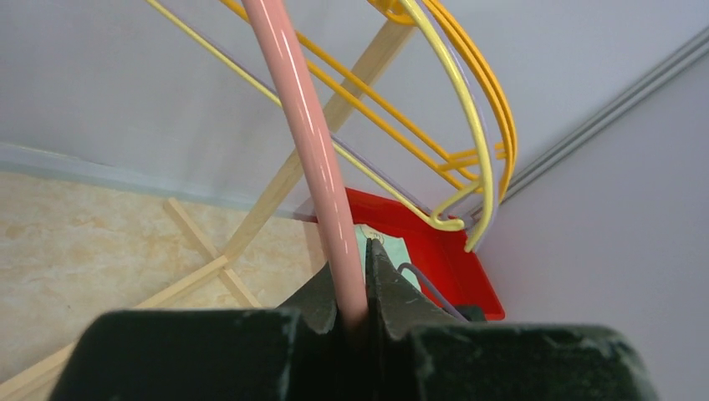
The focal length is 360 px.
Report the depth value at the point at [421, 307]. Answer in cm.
8.0

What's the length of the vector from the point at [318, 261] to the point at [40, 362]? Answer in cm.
42.4

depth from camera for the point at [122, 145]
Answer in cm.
53.9

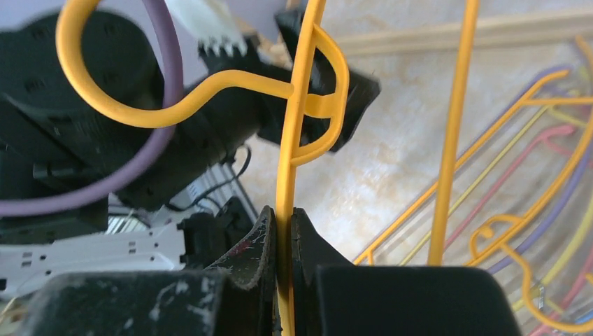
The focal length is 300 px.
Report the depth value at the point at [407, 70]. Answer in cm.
43.9

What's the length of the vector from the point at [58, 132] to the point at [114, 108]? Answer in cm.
4.1

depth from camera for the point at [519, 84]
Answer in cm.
35.2

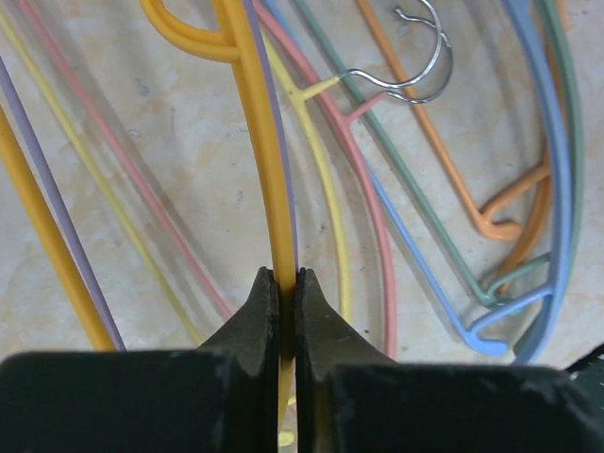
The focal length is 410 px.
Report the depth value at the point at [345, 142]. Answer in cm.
23.9

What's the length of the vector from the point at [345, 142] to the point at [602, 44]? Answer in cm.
18.4

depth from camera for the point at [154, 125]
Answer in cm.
22.6

